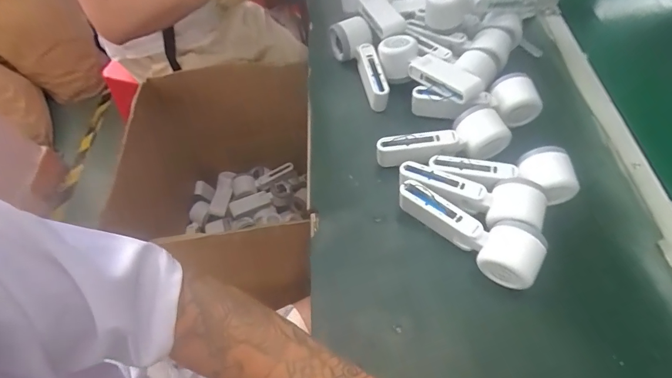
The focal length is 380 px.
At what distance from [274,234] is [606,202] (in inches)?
17.52

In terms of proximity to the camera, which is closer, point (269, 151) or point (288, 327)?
point (288, 327)

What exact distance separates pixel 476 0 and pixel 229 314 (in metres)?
0.544

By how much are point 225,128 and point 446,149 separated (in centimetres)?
65.1

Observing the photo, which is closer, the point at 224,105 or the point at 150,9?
the point at 150,9

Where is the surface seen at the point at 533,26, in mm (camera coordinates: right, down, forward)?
(337, -277, 646)

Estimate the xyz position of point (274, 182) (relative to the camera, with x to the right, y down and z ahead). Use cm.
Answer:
(-16.2, -1.6, 99.1)

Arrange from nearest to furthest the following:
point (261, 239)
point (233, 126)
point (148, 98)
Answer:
point (261, 239) → point (148, 98) → point (233, 126)

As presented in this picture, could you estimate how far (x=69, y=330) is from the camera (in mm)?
271

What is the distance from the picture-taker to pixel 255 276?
62.9cm

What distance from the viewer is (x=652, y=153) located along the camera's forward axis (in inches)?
64.60

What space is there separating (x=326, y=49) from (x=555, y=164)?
14.36 inches

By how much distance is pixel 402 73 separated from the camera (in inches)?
21.60

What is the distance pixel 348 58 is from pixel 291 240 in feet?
0.996

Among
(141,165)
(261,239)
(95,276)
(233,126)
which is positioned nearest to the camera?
(95,276)

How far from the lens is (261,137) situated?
1007 mm

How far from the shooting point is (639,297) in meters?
0.401

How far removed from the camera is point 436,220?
1.411 feet

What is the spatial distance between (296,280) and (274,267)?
4.3 centimetres

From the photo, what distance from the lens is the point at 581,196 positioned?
464 mm

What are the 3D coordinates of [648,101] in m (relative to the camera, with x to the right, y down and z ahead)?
(1.375, -0.383, 1.664)

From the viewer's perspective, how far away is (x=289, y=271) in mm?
629

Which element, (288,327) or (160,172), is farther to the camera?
(160,172)
